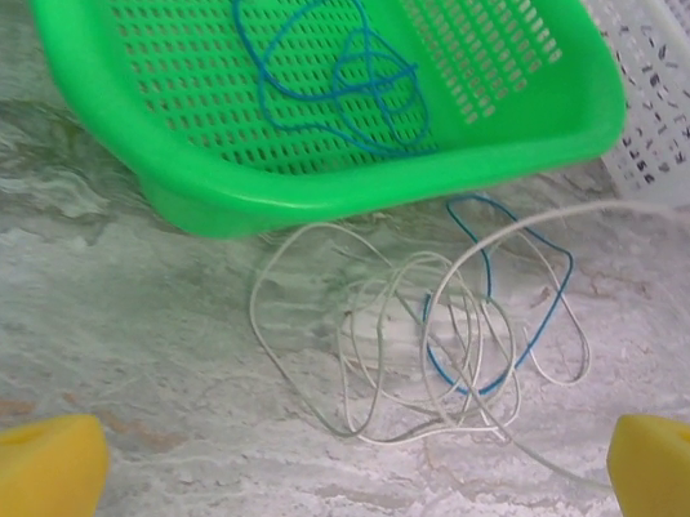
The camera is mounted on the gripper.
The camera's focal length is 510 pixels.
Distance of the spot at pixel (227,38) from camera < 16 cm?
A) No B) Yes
A) No
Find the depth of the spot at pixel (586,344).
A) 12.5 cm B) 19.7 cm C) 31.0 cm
C) 31.0 cm
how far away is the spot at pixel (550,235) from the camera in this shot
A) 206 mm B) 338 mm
B) 338 mm
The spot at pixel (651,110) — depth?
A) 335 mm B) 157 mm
A) 335 mm
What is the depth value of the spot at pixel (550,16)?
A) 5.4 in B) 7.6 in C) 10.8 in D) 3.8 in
C) 10.8 in
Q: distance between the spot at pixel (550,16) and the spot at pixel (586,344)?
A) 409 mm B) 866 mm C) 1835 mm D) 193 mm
D) 193 mm
